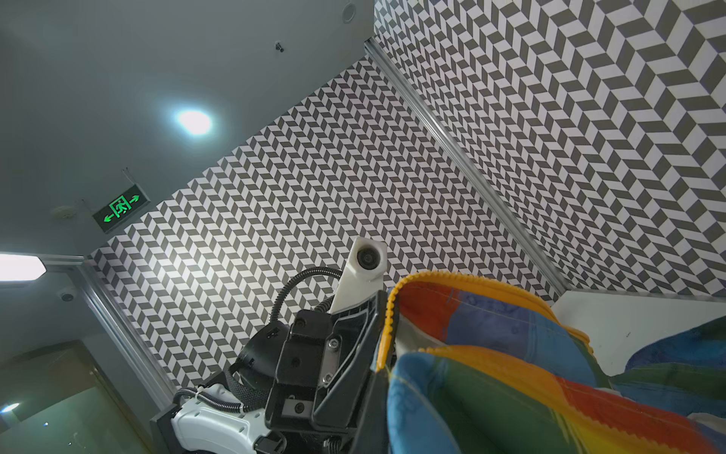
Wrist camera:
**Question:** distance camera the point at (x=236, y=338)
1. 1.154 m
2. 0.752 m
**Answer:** 2

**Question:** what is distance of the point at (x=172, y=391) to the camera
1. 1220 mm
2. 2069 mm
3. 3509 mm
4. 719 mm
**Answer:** 4

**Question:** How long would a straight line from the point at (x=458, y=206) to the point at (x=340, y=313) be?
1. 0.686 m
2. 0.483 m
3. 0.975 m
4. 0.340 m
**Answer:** 1

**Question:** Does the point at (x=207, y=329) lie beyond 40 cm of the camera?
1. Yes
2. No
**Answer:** 1

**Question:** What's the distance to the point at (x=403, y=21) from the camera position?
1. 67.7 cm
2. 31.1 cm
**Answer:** 1

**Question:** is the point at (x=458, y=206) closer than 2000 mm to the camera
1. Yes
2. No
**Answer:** 1

